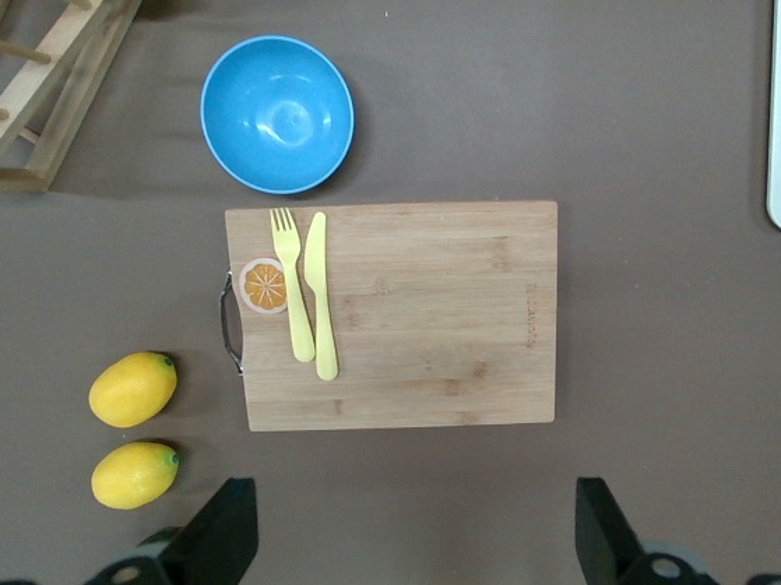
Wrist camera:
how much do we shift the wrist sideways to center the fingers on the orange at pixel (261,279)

Left 7.1 in.

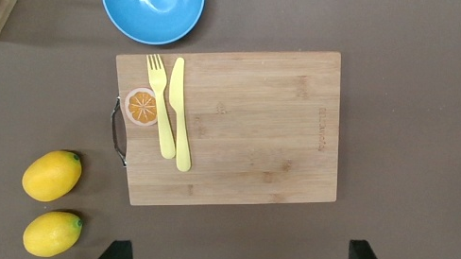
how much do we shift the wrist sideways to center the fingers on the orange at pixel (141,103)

Left 6.8 in.

